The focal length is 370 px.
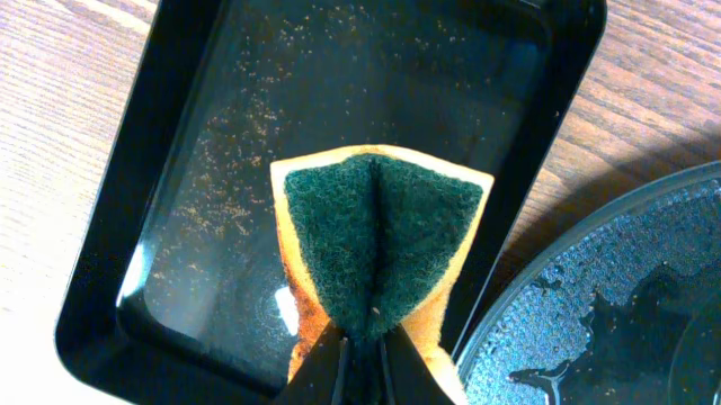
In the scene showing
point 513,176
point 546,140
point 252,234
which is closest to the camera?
point 546,140

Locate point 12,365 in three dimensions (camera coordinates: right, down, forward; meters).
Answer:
(-0.221, 0.102, 0.229)

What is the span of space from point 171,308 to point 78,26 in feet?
0.560

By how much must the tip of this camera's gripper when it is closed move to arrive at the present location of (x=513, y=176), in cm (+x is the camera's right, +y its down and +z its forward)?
(7.7, -4.8, 9.2)

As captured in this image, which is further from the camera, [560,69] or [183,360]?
[183,360]

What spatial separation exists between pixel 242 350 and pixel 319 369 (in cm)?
17.7

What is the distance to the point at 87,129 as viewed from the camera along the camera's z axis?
0.211 metres

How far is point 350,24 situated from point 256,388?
217 millimetres

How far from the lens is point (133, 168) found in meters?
0.186

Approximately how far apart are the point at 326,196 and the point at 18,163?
0.231 metres

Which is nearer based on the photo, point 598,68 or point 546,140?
point 546,140

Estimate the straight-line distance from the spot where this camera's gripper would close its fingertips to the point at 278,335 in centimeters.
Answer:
13.8

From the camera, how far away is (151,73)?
0.565 feet

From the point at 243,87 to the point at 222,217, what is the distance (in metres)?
0.074

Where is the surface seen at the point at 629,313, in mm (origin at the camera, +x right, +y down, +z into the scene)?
(149, 62, 204)

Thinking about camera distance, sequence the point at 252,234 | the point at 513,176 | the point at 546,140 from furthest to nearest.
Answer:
1. the point at 252,234
2. the point at 513,176
3. the point at 546,140

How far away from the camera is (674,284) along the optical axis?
201mm

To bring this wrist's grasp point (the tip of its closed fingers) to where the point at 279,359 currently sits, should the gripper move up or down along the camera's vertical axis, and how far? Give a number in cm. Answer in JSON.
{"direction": "down", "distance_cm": 6.0}

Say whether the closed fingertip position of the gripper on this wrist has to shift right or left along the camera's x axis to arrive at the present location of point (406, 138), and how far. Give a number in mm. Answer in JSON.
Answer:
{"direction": "right", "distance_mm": 24}

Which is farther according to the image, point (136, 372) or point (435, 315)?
point (136, 372)

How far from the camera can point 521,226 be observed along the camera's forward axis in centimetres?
20.6

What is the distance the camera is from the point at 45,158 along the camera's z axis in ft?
0.702

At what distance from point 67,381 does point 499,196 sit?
286 mm

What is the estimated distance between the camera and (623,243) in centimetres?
19.9

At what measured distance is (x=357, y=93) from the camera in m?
0.199

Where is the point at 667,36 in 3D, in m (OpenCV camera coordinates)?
(0.160, -0.088, 0.191)

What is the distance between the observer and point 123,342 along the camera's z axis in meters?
0.214
